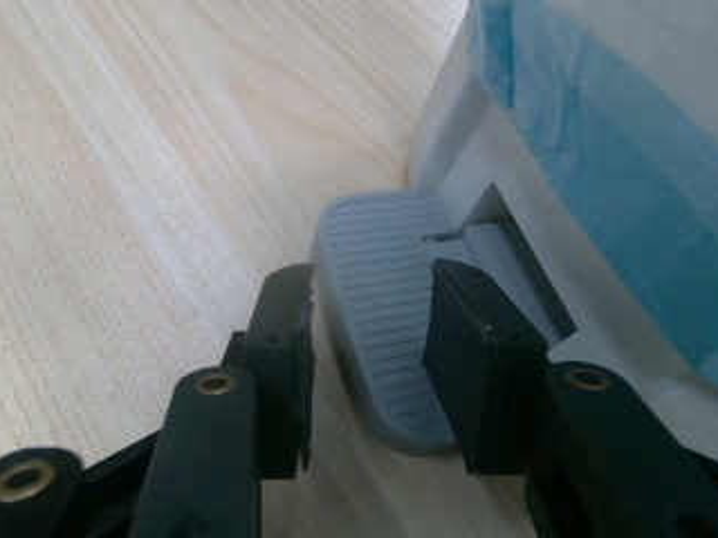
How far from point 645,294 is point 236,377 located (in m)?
0.062

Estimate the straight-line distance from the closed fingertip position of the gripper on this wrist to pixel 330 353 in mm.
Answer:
18

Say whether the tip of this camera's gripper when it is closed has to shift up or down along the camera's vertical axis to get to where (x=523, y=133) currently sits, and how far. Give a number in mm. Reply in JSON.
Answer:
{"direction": "up", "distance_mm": 33}

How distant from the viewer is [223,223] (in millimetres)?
131

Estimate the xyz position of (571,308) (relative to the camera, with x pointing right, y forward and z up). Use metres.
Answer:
(0.045, 0.107, -0.008)

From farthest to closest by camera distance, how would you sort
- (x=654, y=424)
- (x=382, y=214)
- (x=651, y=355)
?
1. (x=382, y=214)
2. (x=651, y=355)
3. (x=654, y=424)

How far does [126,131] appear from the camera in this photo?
138mm

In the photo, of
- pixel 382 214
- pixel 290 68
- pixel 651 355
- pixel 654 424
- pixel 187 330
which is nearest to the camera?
pixel 654 424

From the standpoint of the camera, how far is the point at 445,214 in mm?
139

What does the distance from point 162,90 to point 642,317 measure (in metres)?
0.144

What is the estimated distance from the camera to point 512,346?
0.227 ft

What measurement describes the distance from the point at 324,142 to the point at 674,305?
0.380 ft

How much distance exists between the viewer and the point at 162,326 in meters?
0.110

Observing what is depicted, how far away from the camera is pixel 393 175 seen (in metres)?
0.162

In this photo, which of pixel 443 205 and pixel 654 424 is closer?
pixel 654 424

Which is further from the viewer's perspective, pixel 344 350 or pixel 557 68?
pixel 344 350

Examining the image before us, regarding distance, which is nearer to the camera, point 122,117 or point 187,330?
point 187,330

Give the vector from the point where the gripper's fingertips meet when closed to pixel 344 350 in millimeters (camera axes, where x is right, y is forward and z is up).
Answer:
(-5, 3, -13)

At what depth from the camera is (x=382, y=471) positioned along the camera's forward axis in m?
0.108

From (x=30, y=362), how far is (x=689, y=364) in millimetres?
118

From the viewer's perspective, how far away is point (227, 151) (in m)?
0.146

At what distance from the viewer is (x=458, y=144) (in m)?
0.130

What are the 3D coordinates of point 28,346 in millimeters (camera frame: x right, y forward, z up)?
(-70, 99, -16)

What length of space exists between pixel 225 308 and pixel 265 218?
3.1 centimetres

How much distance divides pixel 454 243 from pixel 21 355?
0.348 ft

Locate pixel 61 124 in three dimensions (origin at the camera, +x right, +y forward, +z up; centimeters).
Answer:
(-8.4, 13.2, 4.1)

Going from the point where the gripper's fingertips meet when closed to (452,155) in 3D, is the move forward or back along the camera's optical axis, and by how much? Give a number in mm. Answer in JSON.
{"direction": "forward", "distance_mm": 20}
